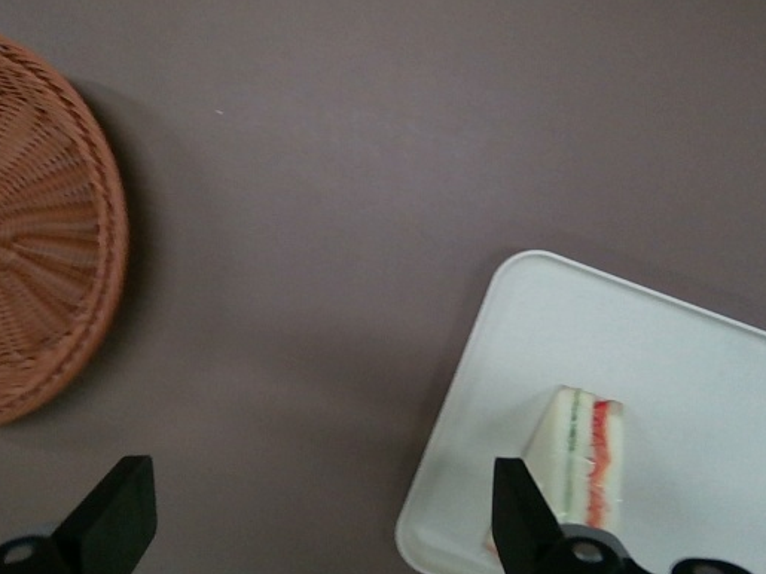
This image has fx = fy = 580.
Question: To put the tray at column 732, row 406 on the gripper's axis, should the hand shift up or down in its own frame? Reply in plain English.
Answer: It's down.

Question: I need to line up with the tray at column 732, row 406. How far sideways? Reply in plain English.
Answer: Estimate: 0.283 m right.

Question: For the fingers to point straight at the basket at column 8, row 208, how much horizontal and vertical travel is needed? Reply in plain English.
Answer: Approximately 0.267 m left and 0.060 m up.

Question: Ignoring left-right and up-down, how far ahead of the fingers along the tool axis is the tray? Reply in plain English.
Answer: Looks like 0.253 m.

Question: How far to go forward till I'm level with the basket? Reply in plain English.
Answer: About 0.295 m along the axis.

